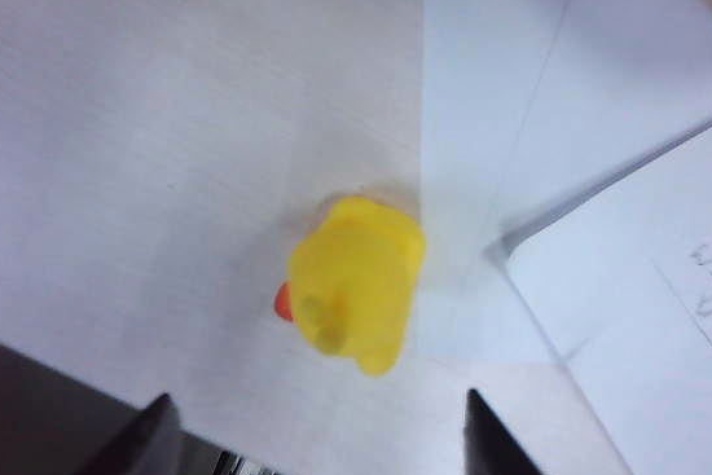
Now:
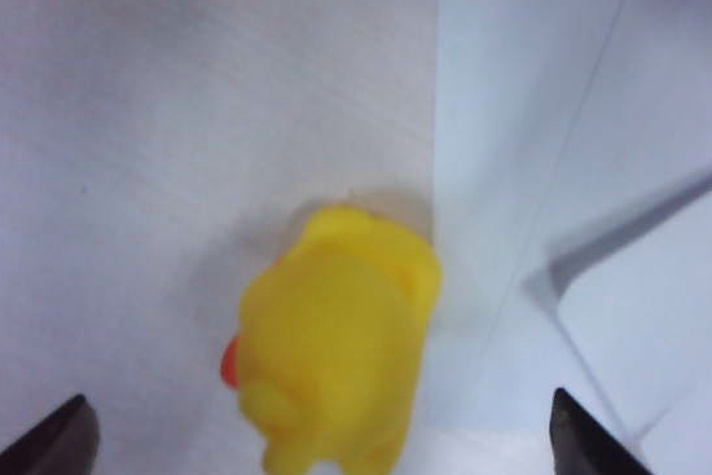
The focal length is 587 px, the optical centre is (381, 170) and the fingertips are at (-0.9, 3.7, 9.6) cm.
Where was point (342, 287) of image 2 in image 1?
[359, 245]
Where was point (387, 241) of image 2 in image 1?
[388, 220]
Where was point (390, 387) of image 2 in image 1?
[391, 309]
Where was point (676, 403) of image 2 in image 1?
[593, 334]
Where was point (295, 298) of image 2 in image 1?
[329, 252]
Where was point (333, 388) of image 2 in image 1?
[355, 306]
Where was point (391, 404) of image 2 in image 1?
[392, 319]
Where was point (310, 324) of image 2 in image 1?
[338, 268]
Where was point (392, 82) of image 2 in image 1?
[391, 111]
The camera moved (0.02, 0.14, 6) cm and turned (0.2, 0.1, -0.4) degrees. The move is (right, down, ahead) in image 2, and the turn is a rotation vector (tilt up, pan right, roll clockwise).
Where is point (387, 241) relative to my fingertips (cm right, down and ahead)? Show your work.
Same point in image 1: (388, 220)
Lens distortion: small
Without the rotation = (388, 220) rotated by (-0.2, -0.1, 0.4) degrees = (387, 222)
Shift in y = 222 - 241 = -19 px
Pixels from centre = 222 - 170 = 52 px
Depth = (focal length × move down - pixels from centre × move ahead) / shift = (587 × 0.14 - 52 × 6) / (-19) = (82.18 - 312) / (-19) = -229.82 / (-19) = 12.1 cm
Right of the camera = (x - centre x) × depth / focal length = (387 - 381) × 12.1 / 587 = 0.1 cm
Down from the camera = (y - centre y) × depth / focal length = (241 - 170) × 12.1 / 587 = 1.5 cm
Offset = (right, down, depth) - fingertips = (0.1, 1.5, 12.1) - (-0.9, 3.7, 9.6) = (1.0, -2.2, 2.5) cm
Would closing now pinch that exact spot? no
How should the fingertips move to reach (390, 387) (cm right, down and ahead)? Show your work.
Same point in image 1: (391, 309)
Lens distortion: small
Without the rotation = (391, 309) rotated by (-0.2, -0.1, 0.4) degrees = (389, 311)
Shift in y = 311 - 387 = -76 px
Pixels from centre = 311 - 170 = 141 px
Depth = (focal length × move down - pixels from centre × move ahead) / shift = (587 × 0.14 - 141 × 6) / (-76) = (82.18 - 846) / (-76) = -763.82 / (-76) = 10.1 cm
Right of the camera = (x - centre x) × depth / focal length = (390 - 381) × 10.1 / 587 = 0.2 cm
Down from the camera = (y - centre y) × depth / focal length = (387 - 170) × 10.1 / 587 = 3.7 cm
Offset = (right, down, depth) - fingertips = (0.2, 3.7, 10.1) - (-0.9, 3.7, 9.6) = (1.1, 0.0, 0.5) cm
Would closing now pinch that exact spot? yes
